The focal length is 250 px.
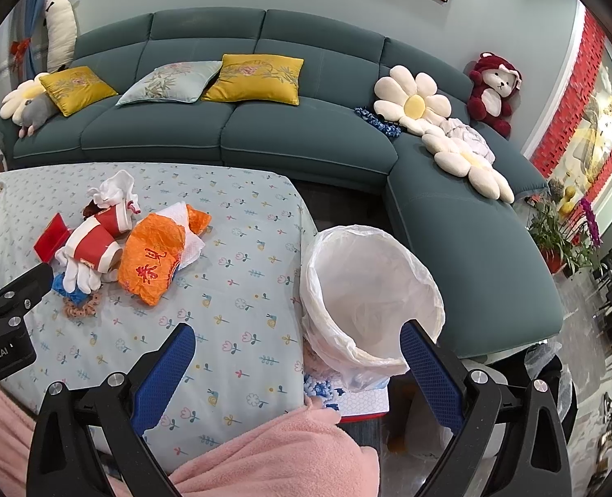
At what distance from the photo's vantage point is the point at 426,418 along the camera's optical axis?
0.51 meters

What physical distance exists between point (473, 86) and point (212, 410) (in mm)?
2065

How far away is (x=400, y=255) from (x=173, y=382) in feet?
1.48

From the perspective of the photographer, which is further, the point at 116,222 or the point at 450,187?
the point at 450,187

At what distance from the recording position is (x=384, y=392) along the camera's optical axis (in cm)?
52.1

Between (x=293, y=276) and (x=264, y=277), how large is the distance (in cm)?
4.6

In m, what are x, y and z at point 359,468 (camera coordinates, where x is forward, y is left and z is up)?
(0.189, -0.059, -0.231)

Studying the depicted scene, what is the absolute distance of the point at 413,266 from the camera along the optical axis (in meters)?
0.45

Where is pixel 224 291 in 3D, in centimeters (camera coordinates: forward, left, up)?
(35.4, 11.8, -6.2)

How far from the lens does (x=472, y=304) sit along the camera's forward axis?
1.729 feet

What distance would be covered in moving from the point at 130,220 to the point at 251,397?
36.0 centimetres

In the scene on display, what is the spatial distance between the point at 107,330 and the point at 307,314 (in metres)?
0.30

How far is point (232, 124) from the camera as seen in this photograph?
85.0cm

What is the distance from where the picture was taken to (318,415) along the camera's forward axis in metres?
0.26

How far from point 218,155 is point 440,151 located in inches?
35.56

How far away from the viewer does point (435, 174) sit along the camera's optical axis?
852 mm

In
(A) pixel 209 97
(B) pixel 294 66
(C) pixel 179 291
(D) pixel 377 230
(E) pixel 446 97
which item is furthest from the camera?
(E) pixel 446 97

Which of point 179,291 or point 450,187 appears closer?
point 179,291

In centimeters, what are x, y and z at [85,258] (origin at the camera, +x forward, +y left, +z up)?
(27.3, 32.9, -1.2)

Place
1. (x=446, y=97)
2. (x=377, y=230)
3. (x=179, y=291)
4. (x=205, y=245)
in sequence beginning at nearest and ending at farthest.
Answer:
(x=179, y=291)
(x=205, y=245)
(x=377, y=230)
(x=446, y=97)

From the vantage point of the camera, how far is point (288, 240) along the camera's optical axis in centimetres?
44.3

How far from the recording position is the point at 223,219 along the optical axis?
0.44 m
